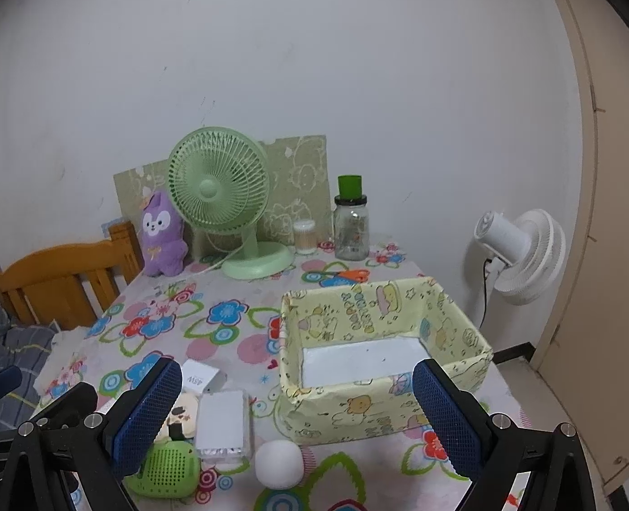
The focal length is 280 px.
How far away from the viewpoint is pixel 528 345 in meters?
1.095

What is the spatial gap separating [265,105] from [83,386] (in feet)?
2.208

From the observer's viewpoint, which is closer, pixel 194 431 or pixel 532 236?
pixel 194 431

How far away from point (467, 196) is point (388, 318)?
1.978 ft

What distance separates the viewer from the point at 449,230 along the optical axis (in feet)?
2.562

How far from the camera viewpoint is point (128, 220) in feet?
2.163

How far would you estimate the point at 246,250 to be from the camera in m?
0.624

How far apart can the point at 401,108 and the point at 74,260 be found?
106.9cm

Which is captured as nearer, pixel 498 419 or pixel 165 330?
pixel 498 419

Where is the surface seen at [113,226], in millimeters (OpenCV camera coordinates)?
(-558, -95, 629)

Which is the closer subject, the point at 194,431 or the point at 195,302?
the point at 194,431

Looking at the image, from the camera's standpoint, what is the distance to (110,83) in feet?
1.659

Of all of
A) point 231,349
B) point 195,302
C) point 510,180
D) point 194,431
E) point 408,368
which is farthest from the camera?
point 510,180

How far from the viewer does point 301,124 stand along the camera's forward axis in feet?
2.092

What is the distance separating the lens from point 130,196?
64.8 centimetres

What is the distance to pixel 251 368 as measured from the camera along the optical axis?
344 mm

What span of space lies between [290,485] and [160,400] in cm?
19.1

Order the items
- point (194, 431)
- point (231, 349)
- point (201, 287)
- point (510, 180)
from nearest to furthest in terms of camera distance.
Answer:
point (194, 431) → point (231, 349) → point (201, 287) → point (510, 180)

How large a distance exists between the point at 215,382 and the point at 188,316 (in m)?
0.201

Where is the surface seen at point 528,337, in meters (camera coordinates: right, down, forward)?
(1.115, 0.386, 1.079)

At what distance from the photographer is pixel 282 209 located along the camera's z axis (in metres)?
0.718

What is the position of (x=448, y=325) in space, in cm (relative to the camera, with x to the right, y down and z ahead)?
(15.3, 7.5, 28.4)

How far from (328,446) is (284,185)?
23.60 inches
